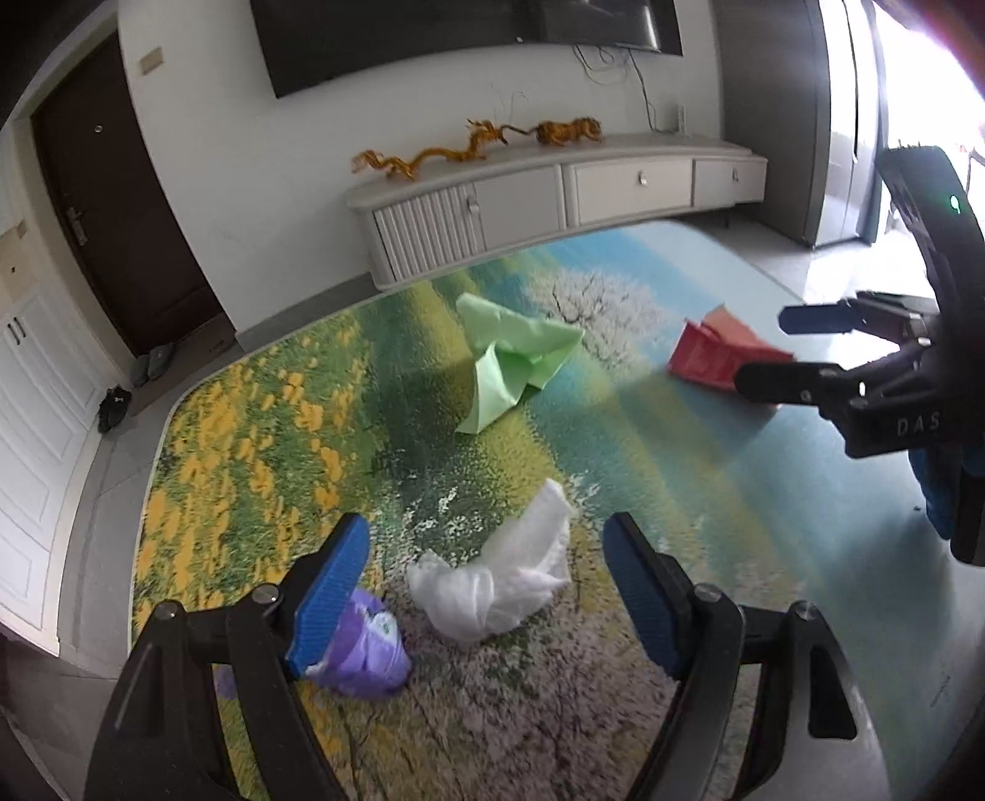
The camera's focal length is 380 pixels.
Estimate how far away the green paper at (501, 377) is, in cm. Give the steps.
Real size: about 6.2 cm
Edges: (486, 426), (521, 314)
Size in the image = sqrt((521 - 486)^2 + (426 - 314)^2) = 117 px
Depth = focal length * real size / size in the image = 380 * 6.2 / 117 = 20.1 cm
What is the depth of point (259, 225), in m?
0.991
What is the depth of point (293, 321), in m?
1.255
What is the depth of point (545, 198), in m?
1.024
